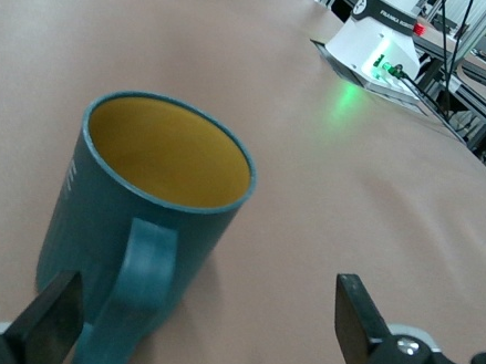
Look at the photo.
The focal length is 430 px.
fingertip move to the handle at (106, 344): 39mm left, 23mm down, 5mm back.
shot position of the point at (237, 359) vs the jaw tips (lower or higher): Lower.
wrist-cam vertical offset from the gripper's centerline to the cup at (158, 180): 23mm up.
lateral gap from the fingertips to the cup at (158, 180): 32mm left.
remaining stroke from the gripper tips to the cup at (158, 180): 71mm.
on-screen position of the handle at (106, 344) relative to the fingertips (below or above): Below.
